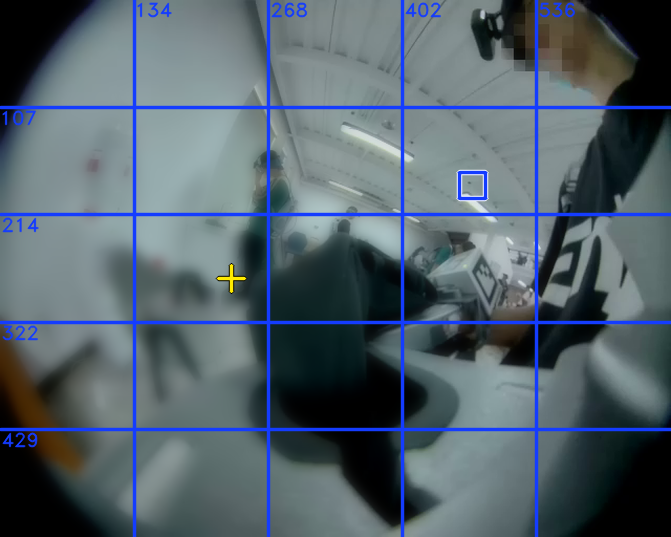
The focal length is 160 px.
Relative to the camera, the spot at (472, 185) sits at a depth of 10.2 ft.
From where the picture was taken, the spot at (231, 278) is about 6.8 ft away.
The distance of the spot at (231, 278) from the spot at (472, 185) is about 18.4 ft.
